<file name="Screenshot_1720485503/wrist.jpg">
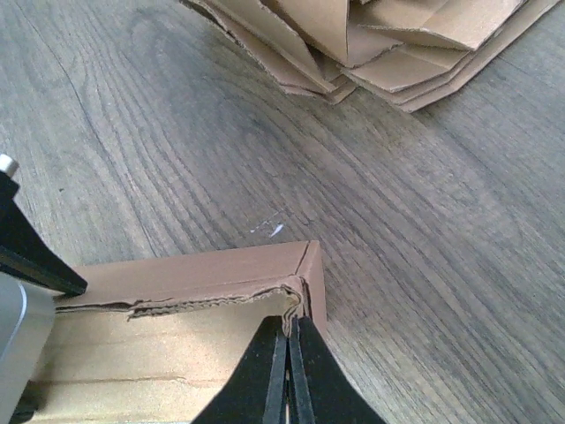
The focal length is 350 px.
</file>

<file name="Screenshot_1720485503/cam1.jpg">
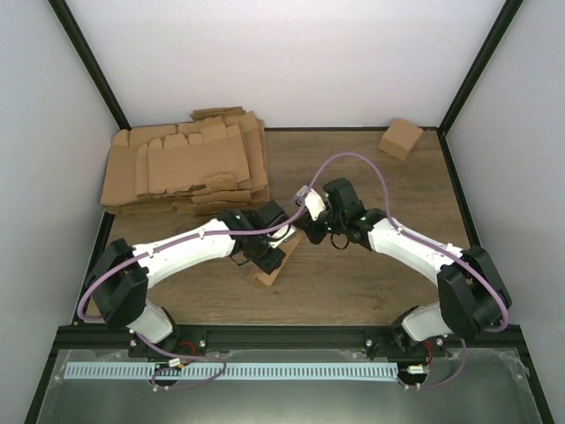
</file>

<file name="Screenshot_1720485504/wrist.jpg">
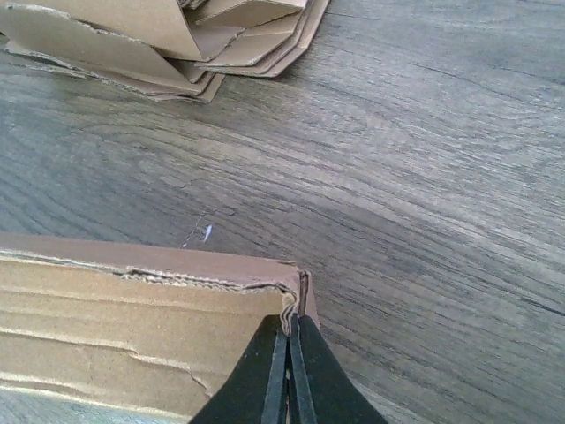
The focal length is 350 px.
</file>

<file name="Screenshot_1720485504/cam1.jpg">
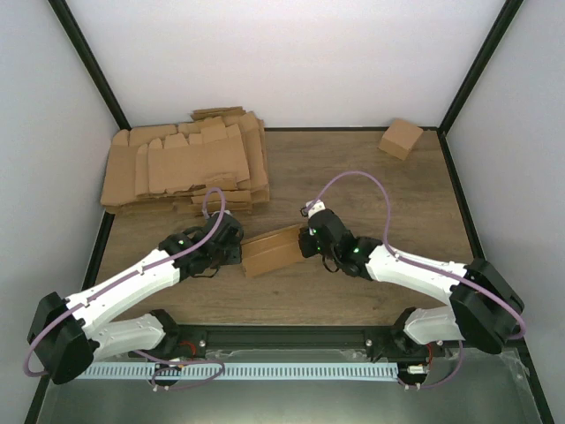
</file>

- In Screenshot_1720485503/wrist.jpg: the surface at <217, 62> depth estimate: 31.2 cm.
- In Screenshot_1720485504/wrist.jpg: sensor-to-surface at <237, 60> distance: 24.5 cm.
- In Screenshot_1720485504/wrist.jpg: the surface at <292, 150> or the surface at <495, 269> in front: The surface at <495, 269>.
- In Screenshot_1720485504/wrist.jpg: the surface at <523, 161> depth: 21.7 cm.
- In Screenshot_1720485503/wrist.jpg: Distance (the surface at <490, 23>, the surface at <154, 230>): 28.2 cm.
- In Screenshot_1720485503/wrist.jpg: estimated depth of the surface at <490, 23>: 23.7 cm.
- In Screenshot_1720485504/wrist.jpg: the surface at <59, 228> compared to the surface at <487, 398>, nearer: The surface at <487, 398>.
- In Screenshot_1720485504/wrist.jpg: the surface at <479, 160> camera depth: 22.1 cm.
